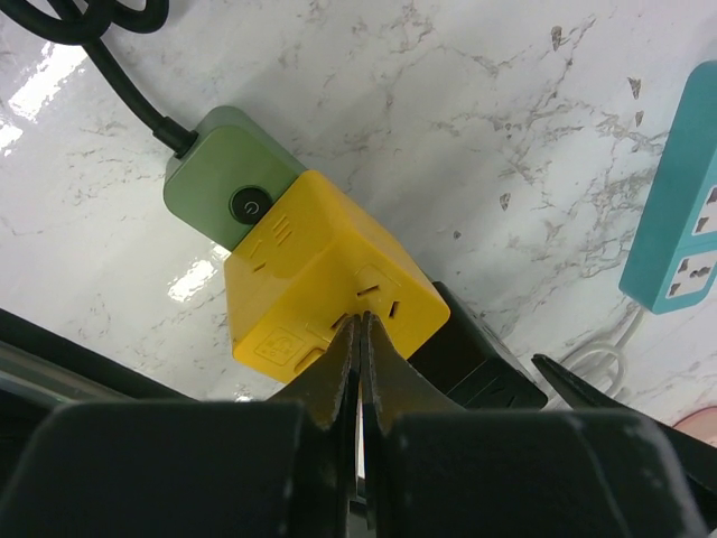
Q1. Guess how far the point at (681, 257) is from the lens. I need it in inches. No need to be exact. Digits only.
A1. 11

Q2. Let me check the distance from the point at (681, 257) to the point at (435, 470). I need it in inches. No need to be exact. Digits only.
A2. 13

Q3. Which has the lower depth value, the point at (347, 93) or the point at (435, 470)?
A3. point at (435, 470)

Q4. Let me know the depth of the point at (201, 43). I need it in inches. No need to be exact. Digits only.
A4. 7

